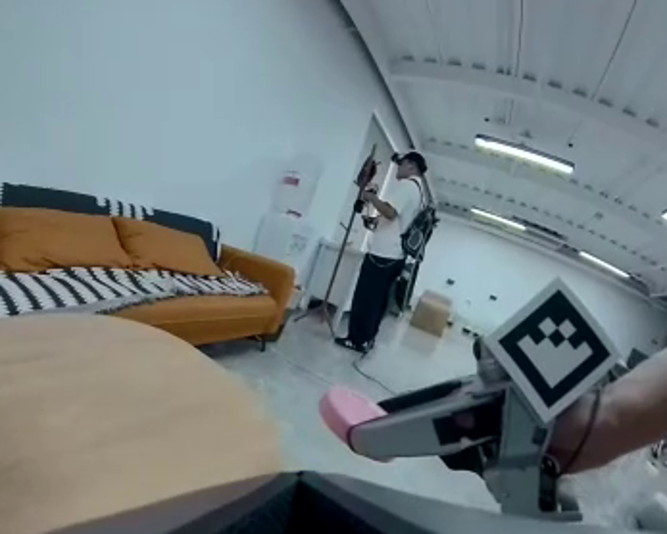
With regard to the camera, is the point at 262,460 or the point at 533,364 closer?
the point at 533,364

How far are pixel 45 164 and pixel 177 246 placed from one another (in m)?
0.703

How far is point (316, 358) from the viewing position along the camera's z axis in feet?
6.016

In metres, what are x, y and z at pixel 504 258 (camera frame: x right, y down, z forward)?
(3.388, -0.285, 5.561)

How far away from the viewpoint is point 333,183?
2.953 meters

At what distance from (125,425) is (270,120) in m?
2.138

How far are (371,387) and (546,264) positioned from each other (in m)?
5.552

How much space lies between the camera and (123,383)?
29.0cm

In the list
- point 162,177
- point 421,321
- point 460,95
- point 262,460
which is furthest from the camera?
point 421,321

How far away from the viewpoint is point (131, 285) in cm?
87.8

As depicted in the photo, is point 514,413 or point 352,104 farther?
point 352,104

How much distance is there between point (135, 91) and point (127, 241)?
0.742m

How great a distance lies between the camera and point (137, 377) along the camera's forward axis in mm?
312

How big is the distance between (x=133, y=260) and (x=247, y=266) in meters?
0.691

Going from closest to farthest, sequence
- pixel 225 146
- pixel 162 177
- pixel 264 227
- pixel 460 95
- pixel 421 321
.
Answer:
pixel 162 177, pixel 225 146, pixel 264 227, pixel 460 95, pixel 421 321

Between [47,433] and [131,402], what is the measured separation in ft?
0.345

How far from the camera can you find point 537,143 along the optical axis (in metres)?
3.320

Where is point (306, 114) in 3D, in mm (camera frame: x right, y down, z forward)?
(-189, -1230, 2294)

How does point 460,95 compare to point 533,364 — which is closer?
point 533,364

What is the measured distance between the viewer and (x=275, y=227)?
7.021 feet

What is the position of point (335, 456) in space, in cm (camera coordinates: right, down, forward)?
(2.3, 68.6, 91.5)

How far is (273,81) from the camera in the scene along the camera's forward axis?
1.900 metres

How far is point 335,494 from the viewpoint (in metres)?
0.074
